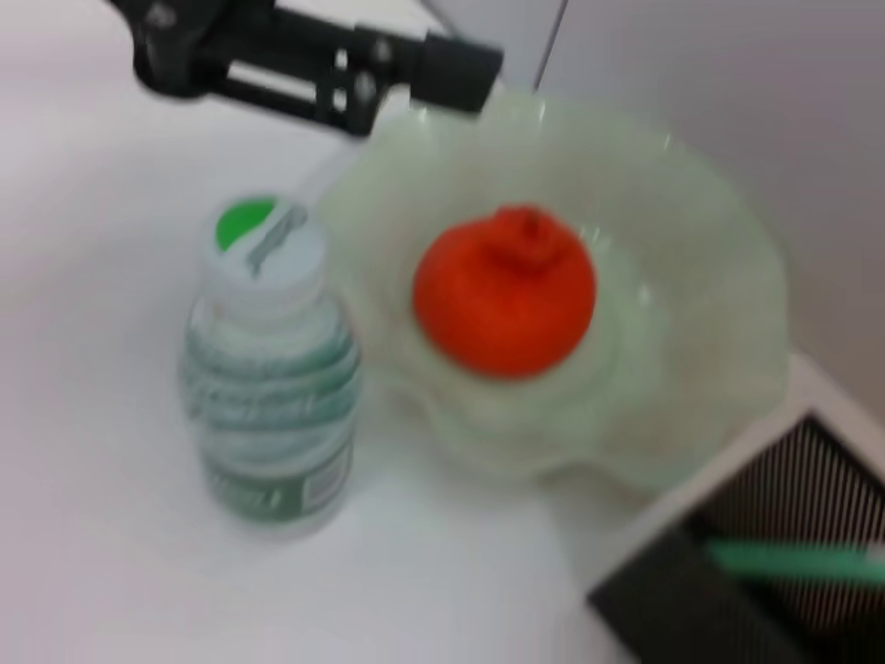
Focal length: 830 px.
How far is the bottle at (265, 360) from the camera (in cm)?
24.6
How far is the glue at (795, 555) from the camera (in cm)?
30.0
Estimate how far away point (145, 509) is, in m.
0.346
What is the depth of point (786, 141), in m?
0.376
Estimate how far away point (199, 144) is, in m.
0.449
